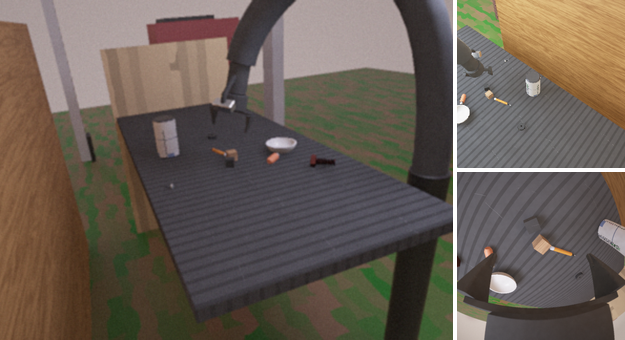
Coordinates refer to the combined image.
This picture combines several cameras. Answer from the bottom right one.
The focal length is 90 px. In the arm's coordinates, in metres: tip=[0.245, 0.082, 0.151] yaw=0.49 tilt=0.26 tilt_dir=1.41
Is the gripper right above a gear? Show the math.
Gear: pixel (579, 276)
Where the gripper would land: (531, 228)
Gap right in the image ≈ 0.181 m
Gap up in the image ≈ -0.187 m
Image right, in the arm's axes = (cos(yaw), sin(yaw)) = (cos(0.49), sin(0.49)) = (0.882, 0.471)
Image up, in the arm's axes = (-sin(yaw), cos(yaw)) = (-0.471, 0.882)
Move = gap right * image right + gap up * image up = 0.181 * (0.882, 0.471) + (-0.187) * (-0.471, 0.882) = (0.248, -0.080) m
Target = tip + move = (0.245, 0.082) + (0.248, -0.080) = (0.493, 0.002) m
Length of the move = sqrt(0.248^2 + (-0.080)^2) = 0.261 m
Lined up (within 0.02 m)? 0.261 >= 0.02, so no
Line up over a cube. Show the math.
Cube: pixel (532, 225)
Where the gripper would land: (531, 228)
Gap right in the image ≈ 0.001 m
Gap up in the image ≈ 0.006 m
Image right, in the arm's axes = (cos(yaw), sin(yaw)) = (cos(0.49), sin(0.49)) = (0.882, 0.471)
Image up, in the arm's axes = (-sin(yaw), cos(yaw)) = (-0.471, 0.882)
Move = gap right * image right + gap up * image up = 0.001 * (0.882, 0.471) + 0.006 * (-0.471, 0.882) = (-0.002, 0.006) m
Target = tip + move = (0.245, 0.082) + (-0.002, 0.006) = (0.243, 0.088) m
Length of the move = sqrt((-0.002)^2 + 0.006^2) = 0.006 m
Already lined up (within 0.02 m)? 0.006 < 0.02, so yes
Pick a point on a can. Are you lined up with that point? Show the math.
Can: pixel (618, 237)
Where the gripper would land: (531, 228)
Gap right in the image ≈ 0.201 m
Gap up in the image ≈ 0.001 m
Image right, in the arm's axes = (cos(yaw), sin(yaw)) = (cos(0.49), sin(0.49)) = (0.882, 0.471)
Image up, in the arm's axes = (-sin(yaw), cos(yaw)) = (-0.471, 0.882)
Move = gap right * image right + gap up * image up = 0.201 * (0.882, 0.471) + 0.001 * (-0.471, 0.882) = (0.177, 0.096) m
Target = tip + move = (0.245, 0.082) + (0.177, 0.096) = (0.422, 0.178) m
Length of the move = sqrt(0.177^2 + 0.096^2) = 0.201 m
Lined up (within 0.02 m)? 0.201 >= 0.02, so no
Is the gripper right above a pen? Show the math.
Pen: pixel (561, 251)
Where the gripper would land: (531, 228)
Gap right in the image ≈ 0.078 m
Gap up in the image ≈ -0.066 m
Image right, in the arm's axes = (cos(yaw), sin(yaw)) = (cos(0.49), sin(0.49)) = (0.882, 0.471)
Image up, in the arm's axes = (-sin(yaw), cos(yaw)) = (-0.471, 0.882)
Move = gap right * image right + gap up * image up = 0.078 * (0.882, 0.471) + (-0.066) * (-0.471, 0.882) = (0.100, -0.021) m
Target = tip + move = (0.245, 0.082) + (0.100, -0.021) = (0.345, 0.061) m
Length of the move = sqrt(0.100^2 + (-0.021)^2) = 0.102 m
Lined up (within 0.02 m)? 0.102 >= 0.02, so no
